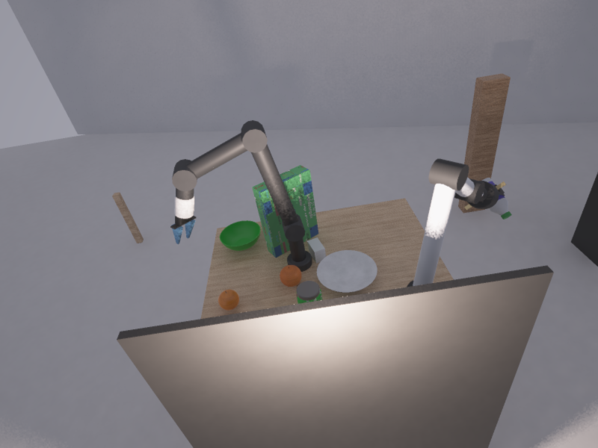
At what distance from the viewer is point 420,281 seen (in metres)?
0.955

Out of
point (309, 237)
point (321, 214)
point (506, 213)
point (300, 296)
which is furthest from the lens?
point (321, 214)

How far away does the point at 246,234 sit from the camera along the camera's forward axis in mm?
1521

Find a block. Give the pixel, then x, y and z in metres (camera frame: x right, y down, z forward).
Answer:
(316, 249), at (0.063, 0.093, 1.310)

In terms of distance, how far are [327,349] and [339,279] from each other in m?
0.475

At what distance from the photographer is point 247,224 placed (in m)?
1.522

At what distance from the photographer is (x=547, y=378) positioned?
1.662 metres

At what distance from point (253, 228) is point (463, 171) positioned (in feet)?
2.958

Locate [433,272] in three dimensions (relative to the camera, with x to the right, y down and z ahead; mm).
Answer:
(346, 124, 940)

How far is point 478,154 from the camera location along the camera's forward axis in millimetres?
2430

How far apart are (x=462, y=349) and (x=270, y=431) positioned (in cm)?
54.8

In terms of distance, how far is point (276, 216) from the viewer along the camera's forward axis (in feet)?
4.262

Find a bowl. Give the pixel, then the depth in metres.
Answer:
(241, 235), 1.522 metres

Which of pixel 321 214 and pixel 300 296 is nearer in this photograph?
pixel 300 296

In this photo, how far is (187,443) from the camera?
1.655 meters

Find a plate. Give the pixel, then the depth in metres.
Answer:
(347, 271), 1.272 metres

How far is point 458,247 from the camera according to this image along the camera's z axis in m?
2.429

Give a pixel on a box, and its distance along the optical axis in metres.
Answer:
(300, 203), 1.342 metres

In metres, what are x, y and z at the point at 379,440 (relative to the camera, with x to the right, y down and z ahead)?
(0.234, 0.633, 1.061)

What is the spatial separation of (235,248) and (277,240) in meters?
0.172
